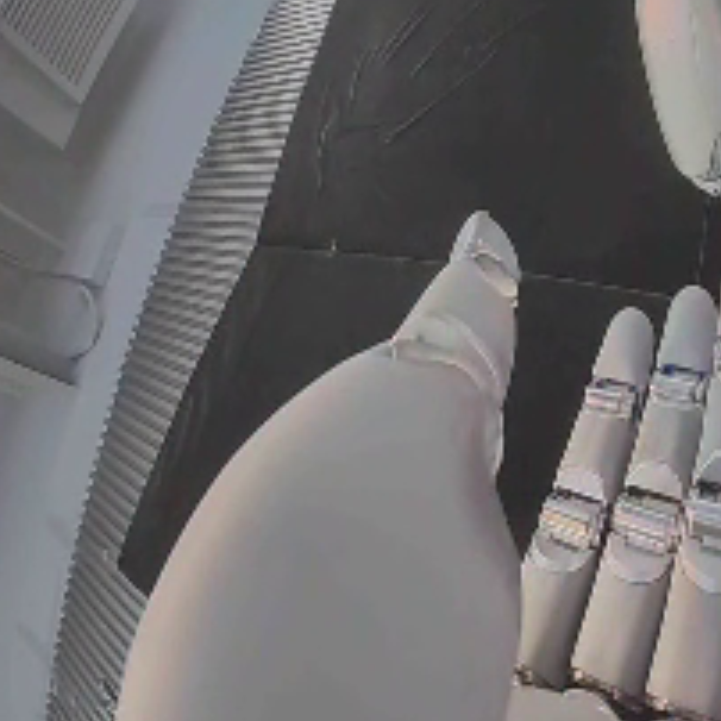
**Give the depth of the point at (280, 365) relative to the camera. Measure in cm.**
I'd say 113.2 cm.

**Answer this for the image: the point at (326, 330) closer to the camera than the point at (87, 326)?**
Yes.

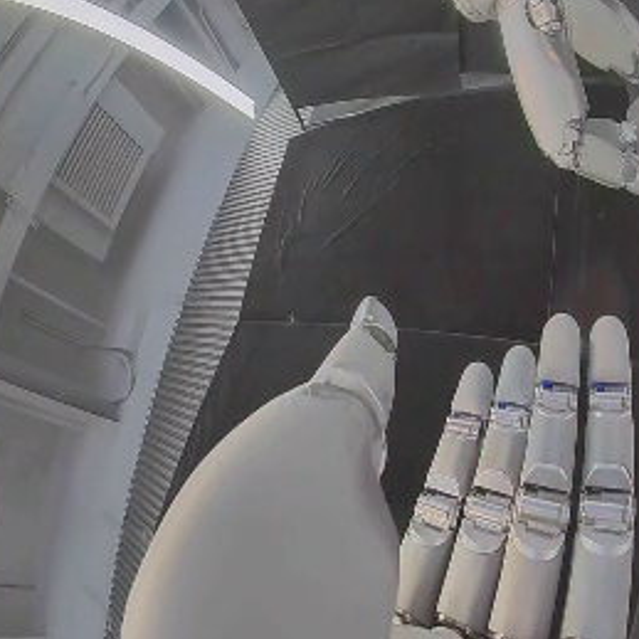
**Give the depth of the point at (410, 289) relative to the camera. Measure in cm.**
I'd say 90.1 cm.

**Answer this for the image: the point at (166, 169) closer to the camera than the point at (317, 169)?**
No.

